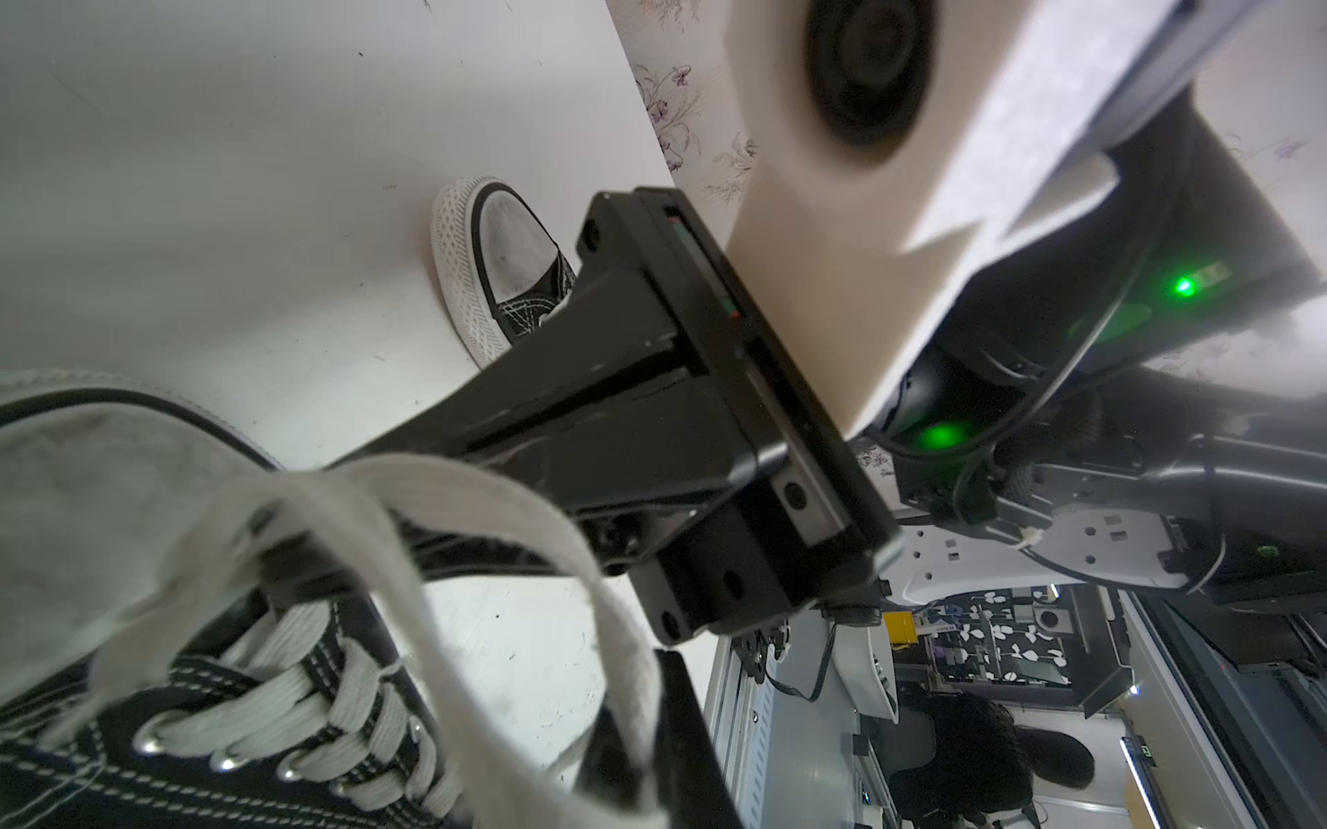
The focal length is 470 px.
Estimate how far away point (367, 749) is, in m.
0.130
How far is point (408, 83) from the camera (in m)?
0.243
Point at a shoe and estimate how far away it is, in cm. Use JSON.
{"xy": [504, 271], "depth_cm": 22.6}
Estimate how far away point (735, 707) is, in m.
0.431
